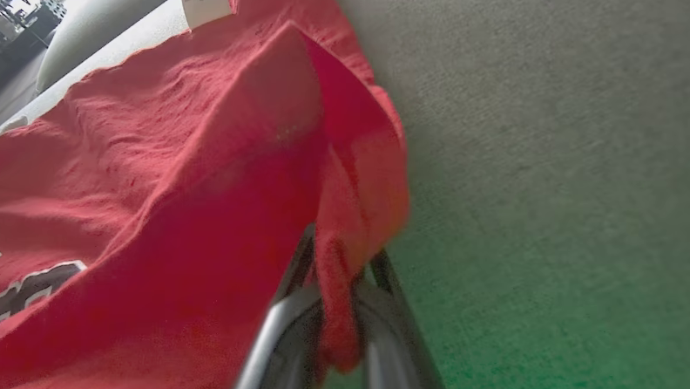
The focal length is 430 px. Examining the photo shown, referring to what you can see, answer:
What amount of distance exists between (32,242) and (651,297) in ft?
0.807

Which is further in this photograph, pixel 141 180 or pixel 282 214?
pixel 141 180

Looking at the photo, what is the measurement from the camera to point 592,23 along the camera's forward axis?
137 millimetres

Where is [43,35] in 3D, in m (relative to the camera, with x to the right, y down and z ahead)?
(-1.865, -0.984, 2.556)

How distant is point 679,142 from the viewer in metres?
0.110

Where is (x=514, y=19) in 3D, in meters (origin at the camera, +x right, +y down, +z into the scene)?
(0.060, -0.062, 0.153)

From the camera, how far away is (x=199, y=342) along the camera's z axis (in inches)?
5.05

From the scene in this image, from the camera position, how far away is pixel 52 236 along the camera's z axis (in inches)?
7.71

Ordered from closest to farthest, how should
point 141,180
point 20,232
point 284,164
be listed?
point 284,164
point 141,180
point 20,232

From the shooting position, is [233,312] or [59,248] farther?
[59,248]

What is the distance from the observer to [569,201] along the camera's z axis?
115 mm

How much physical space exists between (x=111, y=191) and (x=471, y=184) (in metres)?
0.160

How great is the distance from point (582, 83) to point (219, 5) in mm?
191

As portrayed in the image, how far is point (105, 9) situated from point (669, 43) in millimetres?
695

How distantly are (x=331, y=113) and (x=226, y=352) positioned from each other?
75 mm

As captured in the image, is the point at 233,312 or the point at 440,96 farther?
the point at 440,96

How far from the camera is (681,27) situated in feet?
0.406

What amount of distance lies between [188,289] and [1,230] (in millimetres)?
162

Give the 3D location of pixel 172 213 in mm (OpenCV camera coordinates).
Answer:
(-51, 6, 125)

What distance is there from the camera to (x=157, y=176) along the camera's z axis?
0.178 metres

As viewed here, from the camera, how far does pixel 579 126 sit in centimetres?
12.3

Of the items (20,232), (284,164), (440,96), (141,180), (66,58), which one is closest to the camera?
(284,164)

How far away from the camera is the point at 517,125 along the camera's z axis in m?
0.132
